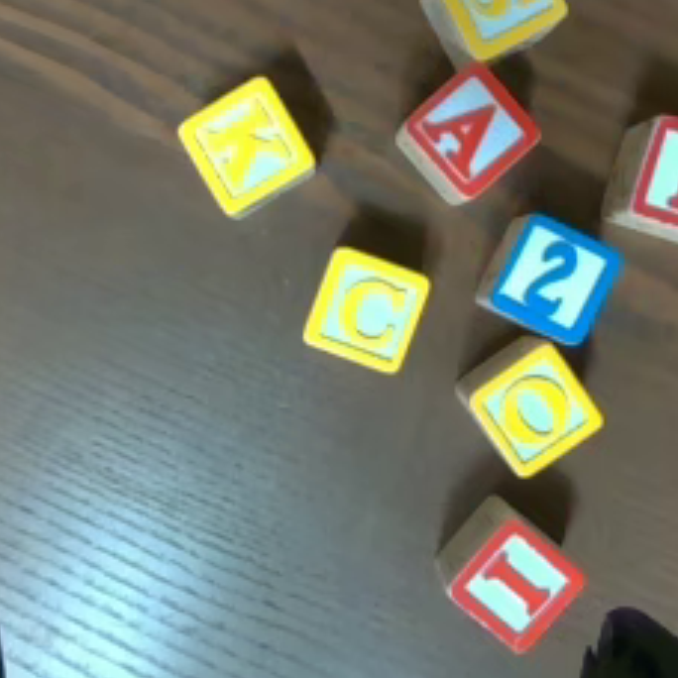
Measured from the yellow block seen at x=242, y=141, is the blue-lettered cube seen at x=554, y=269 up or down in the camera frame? Down
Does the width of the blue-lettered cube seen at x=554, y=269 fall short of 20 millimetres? No
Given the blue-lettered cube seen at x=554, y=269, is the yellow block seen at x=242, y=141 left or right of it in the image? Left
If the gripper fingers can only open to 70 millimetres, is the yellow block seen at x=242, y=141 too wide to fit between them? No
